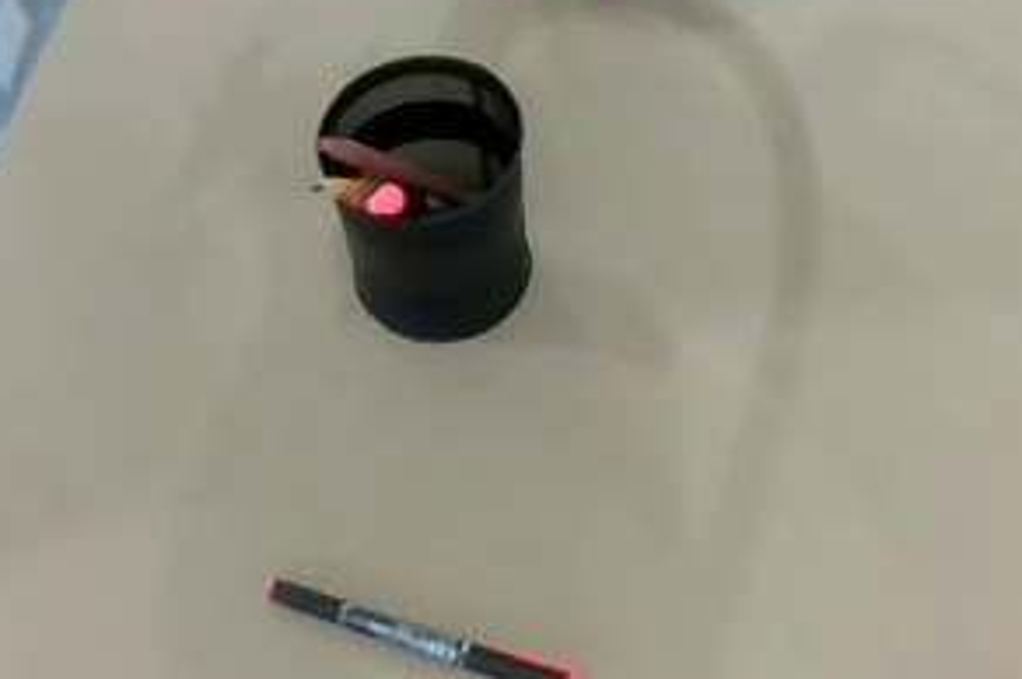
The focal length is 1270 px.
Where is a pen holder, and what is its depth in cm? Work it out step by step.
Pixel: (439, 274)
Edges: (404, 59), (469, 335)
Size in the image = sqrt((469 - 404)^2 + (335 - 59)^2) = 284 px
Actual size: about 12.4 cm
Distance = focal length * actual size / size in the image = 1270 * 12.4 / 284 = 55.5 cm
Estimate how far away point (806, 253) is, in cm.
56.5
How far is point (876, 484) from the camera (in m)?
0.52
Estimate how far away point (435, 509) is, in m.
0.54
